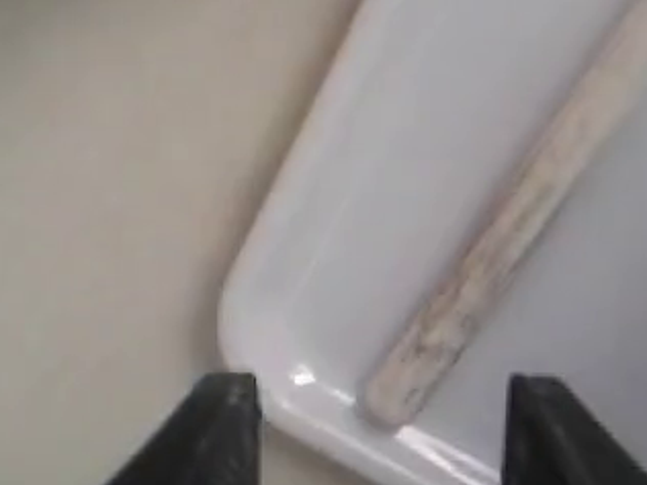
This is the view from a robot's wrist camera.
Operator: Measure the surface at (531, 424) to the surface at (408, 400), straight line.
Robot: roughly 15.7 cm
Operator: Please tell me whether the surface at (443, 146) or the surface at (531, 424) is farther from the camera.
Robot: The surface at (443, 146) sits farther back.
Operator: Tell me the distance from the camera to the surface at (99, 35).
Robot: Close to 24.9 cm.
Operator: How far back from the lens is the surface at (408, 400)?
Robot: Somewhere near 25.8 cm.
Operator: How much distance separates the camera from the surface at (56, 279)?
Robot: About 27.0 cm.
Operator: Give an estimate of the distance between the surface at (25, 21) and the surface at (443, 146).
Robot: They're about 10.7 cm apart.
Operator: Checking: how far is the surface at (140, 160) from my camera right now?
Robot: Approximately 25.7 cm.
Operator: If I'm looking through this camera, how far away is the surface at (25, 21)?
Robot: Close to 25.1 cm.
